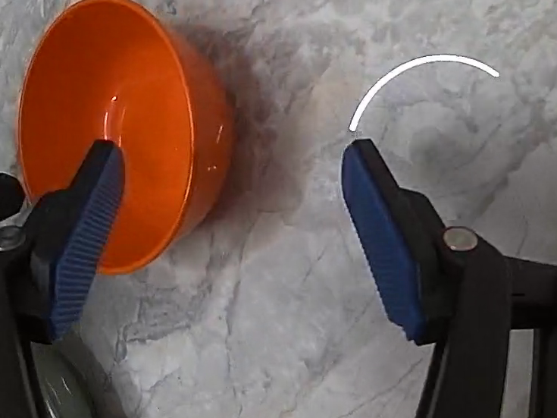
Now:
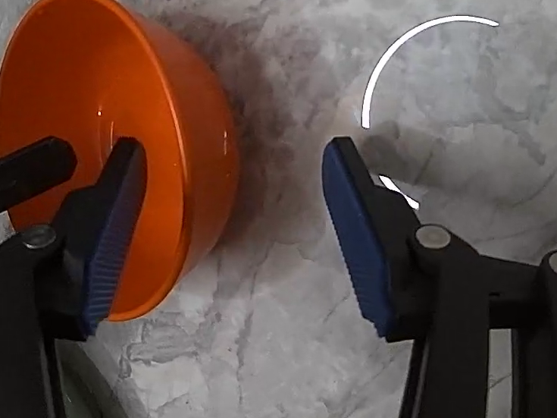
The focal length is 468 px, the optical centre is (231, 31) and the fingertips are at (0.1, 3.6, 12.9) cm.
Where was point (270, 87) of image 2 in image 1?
[258, 82]
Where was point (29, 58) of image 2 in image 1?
[55, 60]
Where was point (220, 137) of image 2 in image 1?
[216, 125]
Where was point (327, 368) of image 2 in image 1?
[306, 326]
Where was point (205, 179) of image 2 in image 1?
[205, 159]
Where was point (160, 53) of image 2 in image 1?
[179, 52]
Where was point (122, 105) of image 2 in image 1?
[136, 101]
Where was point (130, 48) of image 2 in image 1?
[152, 50]
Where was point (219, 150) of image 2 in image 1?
[215, 136]
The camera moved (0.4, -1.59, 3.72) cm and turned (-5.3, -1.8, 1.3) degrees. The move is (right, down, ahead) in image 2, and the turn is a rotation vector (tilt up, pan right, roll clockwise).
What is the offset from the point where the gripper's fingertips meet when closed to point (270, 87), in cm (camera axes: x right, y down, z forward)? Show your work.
Match in image 1: (258, 82)
Lens distortion: small
Corrected for the turn = (258, 82) rotated by (5.3, 1.8, -1.3) degrees = (273, 38)
Disparity in y = 38 - 87 = -49 px
Pixels from centre = 38 - 31 = 7 px
Depth = (focal length × move down - pixels from centre × move ahead) / disparity = (468 × (-1.59) - 7 × 3.72) / (-49) = (-744.12 - 26.04) / (-49) = -770.16 / (-49) = 15.7 cm
Right of the camera = (x - centre x) × depth / focal length = (270 - 231) × 15.7 / 468 = 1.3 cm
Down from the camera = (y - centre y) × depth / focal length = (87 - 31) × 15.7 / 468 = 1.9 cm
Offset = (right, down, depth) - fingertips = (1.3, 1.9, 15.7) - (0.1, 3.6, 12.9) = (1.2, -1.7, 2.8) cm
Would closing now pinch that exact spot? no
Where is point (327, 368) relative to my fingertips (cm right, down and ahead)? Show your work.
Match in image 1: (306, 326)
Lens distortion: too large to triangulate
Estimated depth ≈ 13.0 cm
Right of the camera ≈ 3.3 cm
Down from the camera ≈ 11.8 cm
Offset = (right, down, depth) - fingertips = (3.3, 11.8, 13.0) - (0.1, 3.6, 12.9) = (3.2, 8.2, 0.1) cm
Would closing now pinch that exact spot? no
